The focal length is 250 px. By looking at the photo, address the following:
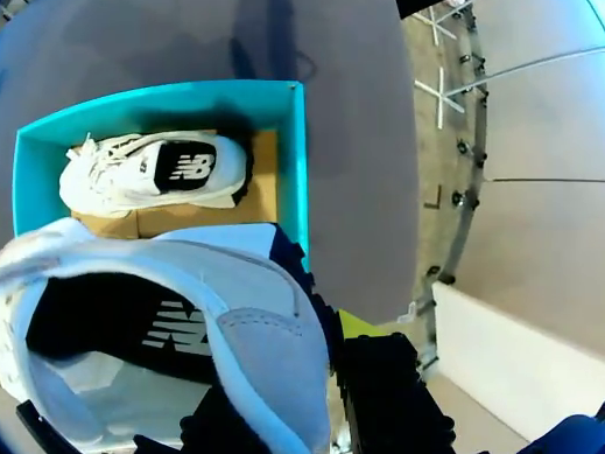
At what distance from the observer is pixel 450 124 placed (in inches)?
49.40

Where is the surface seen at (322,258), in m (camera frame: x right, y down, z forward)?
(0.030, 0.048, 0.370)

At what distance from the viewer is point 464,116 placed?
50.08 inches

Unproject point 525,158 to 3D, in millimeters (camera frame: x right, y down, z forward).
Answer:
(1212, -366, 896)

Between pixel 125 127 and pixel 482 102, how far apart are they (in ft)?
6.450

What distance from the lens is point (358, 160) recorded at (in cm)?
36.2

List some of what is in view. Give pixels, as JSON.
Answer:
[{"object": "box", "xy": [290, 152]}]

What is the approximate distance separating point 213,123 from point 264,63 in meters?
0.131

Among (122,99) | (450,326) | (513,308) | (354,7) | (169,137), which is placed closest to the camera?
(122,99)

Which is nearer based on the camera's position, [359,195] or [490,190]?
[359,195]

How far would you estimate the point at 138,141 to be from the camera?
204 millimetres

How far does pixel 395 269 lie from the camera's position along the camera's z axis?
0.402 metres

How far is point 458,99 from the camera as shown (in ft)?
4.096

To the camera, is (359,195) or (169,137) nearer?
(169,137)

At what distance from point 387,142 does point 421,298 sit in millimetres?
1278

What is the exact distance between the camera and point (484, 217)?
1179 millimetres

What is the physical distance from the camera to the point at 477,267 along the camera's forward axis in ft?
3.779

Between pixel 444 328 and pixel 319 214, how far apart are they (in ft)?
4.356
